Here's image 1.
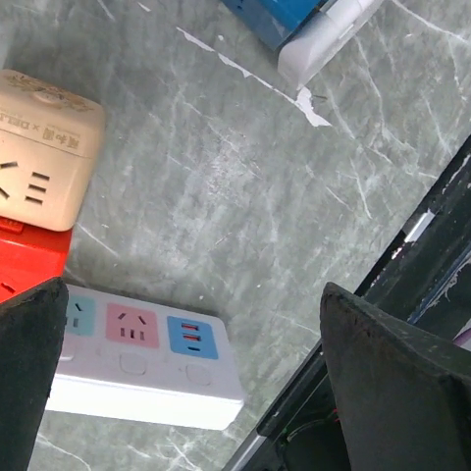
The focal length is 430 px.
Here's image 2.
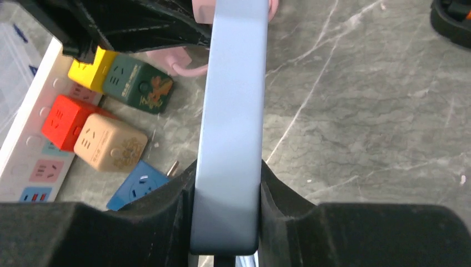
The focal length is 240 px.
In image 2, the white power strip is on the left.
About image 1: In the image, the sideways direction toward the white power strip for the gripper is left.
